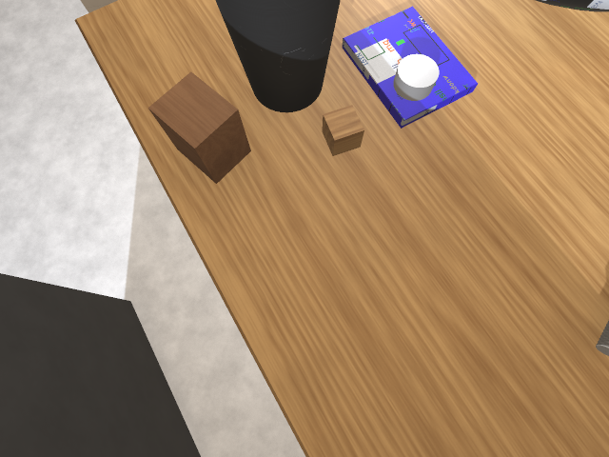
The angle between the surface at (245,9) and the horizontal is 84 degrees.
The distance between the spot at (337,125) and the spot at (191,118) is 9.0 cm.
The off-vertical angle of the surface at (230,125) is 0 degrees.
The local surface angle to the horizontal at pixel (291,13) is 84 degrees.
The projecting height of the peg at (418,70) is 1.4 cm.
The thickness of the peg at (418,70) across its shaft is 2.8 cm.
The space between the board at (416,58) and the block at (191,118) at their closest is 10.1 cm.
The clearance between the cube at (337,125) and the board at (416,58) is 3.0 cm.
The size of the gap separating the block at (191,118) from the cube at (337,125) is 5.2 cm.
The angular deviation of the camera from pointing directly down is 17 degrees.
